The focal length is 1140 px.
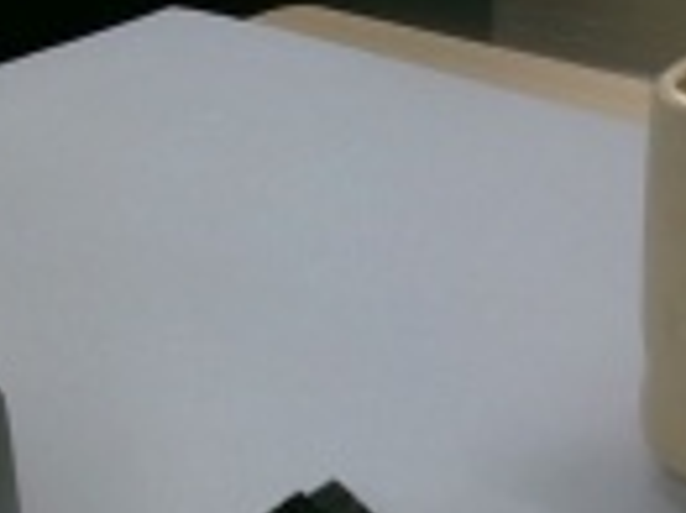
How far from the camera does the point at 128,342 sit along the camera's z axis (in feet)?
1.317

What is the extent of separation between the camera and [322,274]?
430mm

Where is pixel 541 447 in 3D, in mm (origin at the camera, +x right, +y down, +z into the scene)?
(58, 56, 323)

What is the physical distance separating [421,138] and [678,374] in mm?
273

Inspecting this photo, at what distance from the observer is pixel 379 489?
0.315 meters

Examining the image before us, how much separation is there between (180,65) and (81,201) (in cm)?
17.3

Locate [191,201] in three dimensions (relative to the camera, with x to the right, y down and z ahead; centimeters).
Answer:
(-6.3, -2.2, 49.8)

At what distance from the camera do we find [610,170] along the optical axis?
48.2 centimetres

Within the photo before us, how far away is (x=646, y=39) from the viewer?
1778 mm

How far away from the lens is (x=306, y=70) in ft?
2.071

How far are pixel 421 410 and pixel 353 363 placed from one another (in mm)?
37

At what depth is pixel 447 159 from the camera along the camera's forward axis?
0.511 metres

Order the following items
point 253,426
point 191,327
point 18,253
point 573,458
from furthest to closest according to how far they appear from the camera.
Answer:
point 18,253
point 191,327
point 253,426
point 573,458

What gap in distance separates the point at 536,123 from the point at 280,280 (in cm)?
17.2

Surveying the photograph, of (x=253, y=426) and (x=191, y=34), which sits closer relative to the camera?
(x=253, y=426)

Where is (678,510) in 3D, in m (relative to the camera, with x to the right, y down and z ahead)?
(0.090, 0.068, 0.292)

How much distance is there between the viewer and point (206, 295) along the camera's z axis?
1.396 ft

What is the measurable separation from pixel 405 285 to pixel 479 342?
4.8cm

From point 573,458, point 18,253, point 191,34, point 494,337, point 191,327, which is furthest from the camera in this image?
point 191,34

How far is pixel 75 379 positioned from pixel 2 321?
2.14 inches

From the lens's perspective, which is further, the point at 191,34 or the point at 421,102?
the point at 191,34

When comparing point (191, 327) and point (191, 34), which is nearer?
point (191, 327)

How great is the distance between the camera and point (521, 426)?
33.3 centimetres
